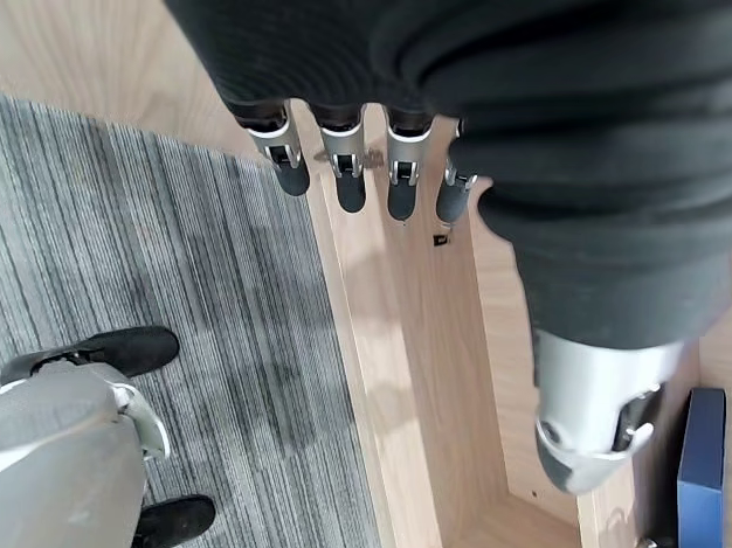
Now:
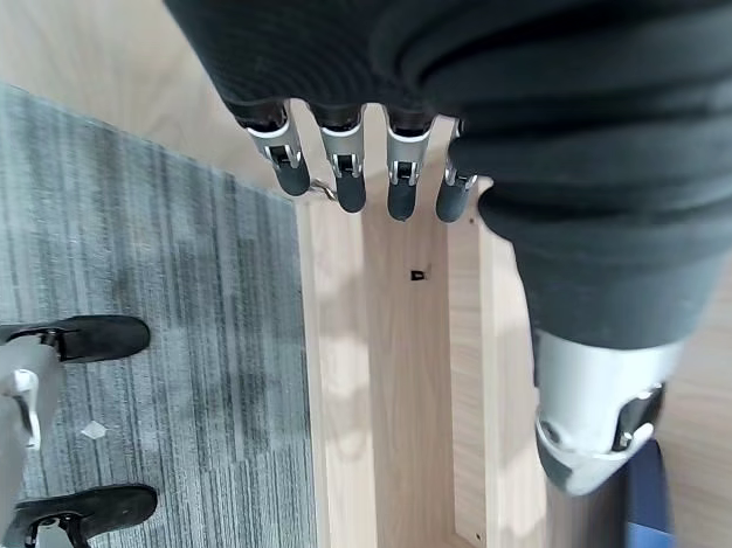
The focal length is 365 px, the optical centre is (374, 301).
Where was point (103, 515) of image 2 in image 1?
[164, 532]
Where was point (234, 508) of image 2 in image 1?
[291, 503]
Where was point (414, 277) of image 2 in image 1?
[437, 242]
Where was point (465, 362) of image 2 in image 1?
[500, 323]
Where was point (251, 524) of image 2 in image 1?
[310, 515]
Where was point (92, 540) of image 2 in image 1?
out of view
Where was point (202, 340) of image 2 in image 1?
[232, 340]
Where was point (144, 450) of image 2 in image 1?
[192, 460]
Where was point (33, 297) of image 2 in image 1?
[49, 320]
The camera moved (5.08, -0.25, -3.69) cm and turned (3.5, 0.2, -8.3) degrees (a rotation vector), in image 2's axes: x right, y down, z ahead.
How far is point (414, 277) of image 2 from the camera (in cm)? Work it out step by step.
Same point in image 1: (437, 242)
Lens distortion: small
Without the rotation = (437, 242) rotated by (-3.5, -0.2, 8.3) degrees = (441, 274)
Shift in x = 441 − 414 = 27 px
Pixels from centre = 441 − 374 = 67 px
Depth = (focal length × move right − pixels from centre × move ahead) / shift = (365 × 5.08 − 67 × (-3.69)) / 27 = (1854.2 − (-247.23)) / 27 = 2101.43 / 27 = 77.8 cm
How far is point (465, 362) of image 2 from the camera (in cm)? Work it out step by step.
Same point in image 1: (500, 323)
Lens distortion: small
Without the rotation = (500, 323) rotated by (-3.5, -0.2, 8.3) degrees = (493, 363)
Shift in x = 493 − 465 = 28 px
Pixels from centre = 493 − 374 = 119 px
Depth = (focal length × move right − pixels from centre × move ahead) / shift = (365 × 5.08 − 119 × (-3.69)) / 28 = (1854.2 − (-439.11)) / 28 = 2293.31 / 28 = 81.9 cm
